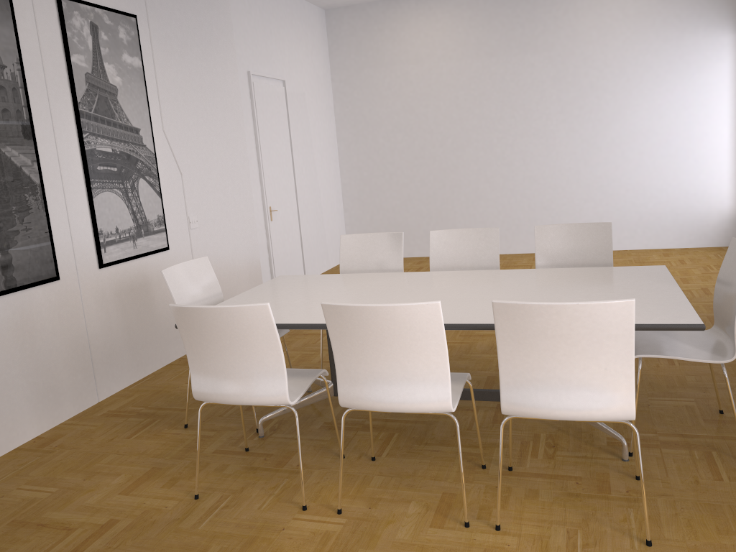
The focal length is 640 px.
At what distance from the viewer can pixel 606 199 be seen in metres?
8.11

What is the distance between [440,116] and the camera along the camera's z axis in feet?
28.1

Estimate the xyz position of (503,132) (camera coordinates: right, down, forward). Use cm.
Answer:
(178, -171, 836)

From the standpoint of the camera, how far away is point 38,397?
382 cm

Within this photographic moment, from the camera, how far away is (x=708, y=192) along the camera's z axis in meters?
7.74

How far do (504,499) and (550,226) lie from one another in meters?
2.02

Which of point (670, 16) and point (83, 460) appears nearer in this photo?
point (83, 460)

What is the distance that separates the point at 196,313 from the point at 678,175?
22.9 ft

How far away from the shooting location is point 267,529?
2.62 meters

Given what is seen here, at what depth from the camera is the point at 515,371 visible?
236 centimetres

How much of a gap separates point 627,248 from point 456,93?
9.82ft

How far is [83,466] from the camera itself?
3.35m

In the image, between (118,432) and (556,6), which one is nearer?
(118,432)

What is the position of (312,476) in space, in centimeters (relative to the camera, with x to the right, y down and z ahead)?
(-26, 101, 303)

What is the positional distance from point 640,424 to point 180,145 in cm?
398

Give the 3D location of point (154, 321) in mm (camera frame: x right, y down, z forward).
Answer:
(-1631, 450, 4862)

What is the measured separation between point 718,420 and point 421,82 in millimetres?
6320

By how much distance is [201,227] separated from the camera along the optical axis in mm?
5506

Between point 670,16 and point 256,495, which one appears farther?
point 670,16

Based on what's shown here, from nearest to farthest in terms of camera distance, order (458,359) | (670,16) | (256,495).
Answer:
(256,495) < (458,359) < (670,16)

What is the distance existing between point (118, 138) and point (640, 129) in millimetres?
6141

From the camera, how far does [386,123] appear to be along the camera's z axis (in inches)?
347

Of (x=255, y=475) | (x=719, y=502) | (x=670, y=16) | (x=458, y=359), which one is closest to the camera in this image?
(x=719, y=502)
